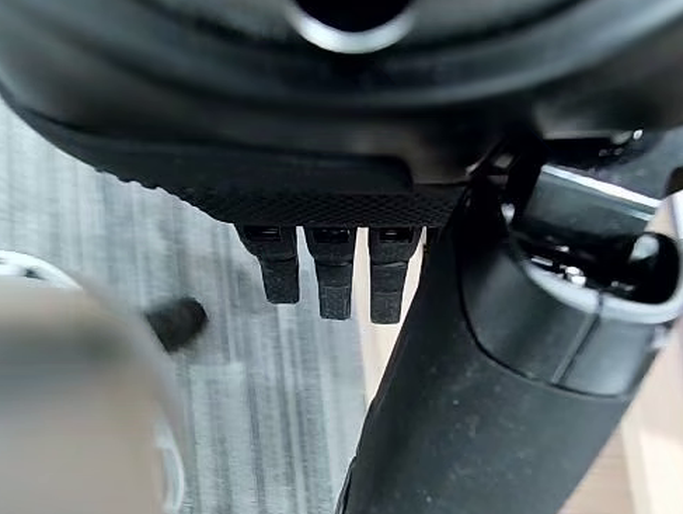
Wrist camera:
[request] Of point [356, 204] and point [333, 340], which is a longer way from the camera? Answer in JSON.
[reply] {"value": "point [333, 340]"}
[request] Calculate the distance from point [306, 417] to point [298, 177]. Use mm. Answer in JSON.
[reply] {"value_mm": 682}
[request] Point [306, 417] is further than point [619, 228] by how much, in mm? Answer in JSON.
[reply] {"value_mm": 629}
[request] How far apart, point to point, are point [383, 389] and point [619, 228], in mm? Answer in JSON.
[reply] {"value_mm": 50}
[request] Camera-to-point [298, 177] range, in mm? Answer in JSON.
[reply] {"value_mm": 64}
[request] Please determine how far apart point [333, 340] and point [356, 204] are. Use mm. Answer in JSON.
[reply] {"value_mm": 672}
